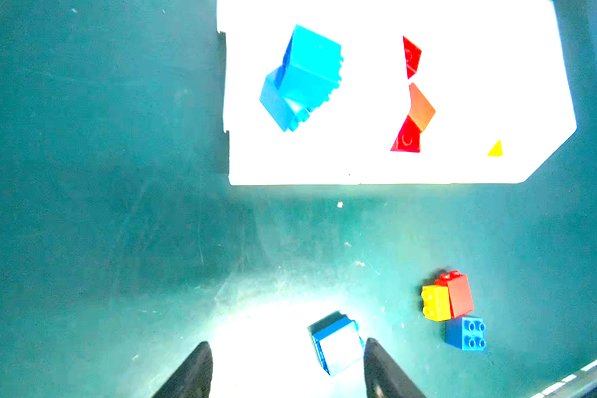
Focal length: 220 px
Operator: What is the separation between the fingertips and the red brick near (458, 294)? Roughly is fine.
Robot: 249 millimetres
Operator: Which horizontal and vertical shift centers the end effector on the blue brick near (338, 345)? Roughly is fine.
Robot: right: 47 millimetres and down: 101 millimetres
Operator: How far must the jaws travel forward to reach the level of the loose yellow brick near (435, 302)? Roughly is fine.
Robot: 110 millimetres
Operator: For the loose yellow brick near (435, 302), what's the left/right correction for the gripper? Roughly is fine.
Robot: right: 160 millimetres
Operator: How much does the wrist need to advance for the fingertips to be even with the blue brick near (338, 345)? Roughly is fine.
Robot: 67 millimetres
